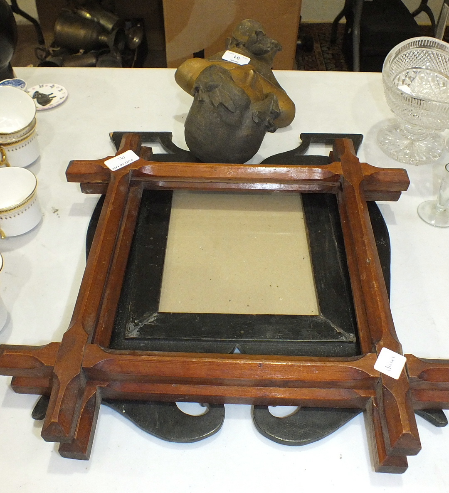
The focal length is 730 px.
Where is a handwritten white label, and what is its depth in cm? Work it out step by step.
Pixel: (390, 363)
Opposite edges: (378, 356), (401, 370)
Size in pixels = √((401 − 378)² + (370 − 356)²) = 27 px
Physical size ≈ 3.1 cm
Distance = focal length × physical size / size in pixels = 730 × 3.1 / 27 = 83.8 cm
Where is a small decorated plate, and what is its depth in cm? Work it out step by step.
Pixel: (48, 95)
Opposite edges: (30, 95), (67, 94)
Size in pixels = √((67 − 30)² + (95 − 94)²) = 37 px
Physical size ≈ 6.1 cm
Distance = focal length × physical size / size in pixels = 730 × 6.1 / 37 = 120.4 cm
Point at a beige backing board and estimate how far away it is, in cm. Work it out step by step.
Pixel: (238, 256)
Opposite edges: (166, 248), (310, 263)
Size in pixels = √((310 − 166)² + (263 − 248)²) = 145 px
Physical size ≈ 18.8 cm
Distance = focal length × physical size / size in pixels = 730 × 18.8 / 145 = 94.6 cm
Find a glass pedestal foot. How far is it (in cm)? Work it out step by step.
Pixel: (410, 145)
Opposite edges: (377, 138), (442, 151)
Size in pixels = √((442 − 377)² + (151 − 138)²) = 66 px
Physical size ≈ 10.2 cm
Distance = focal length × physical size / size in pixels = 730 × 10.2 / 66 = 112.8 cm
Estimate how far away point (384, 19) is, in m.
1.558
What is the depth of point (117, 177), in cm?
97.2
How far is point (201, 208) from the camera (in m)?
1.002
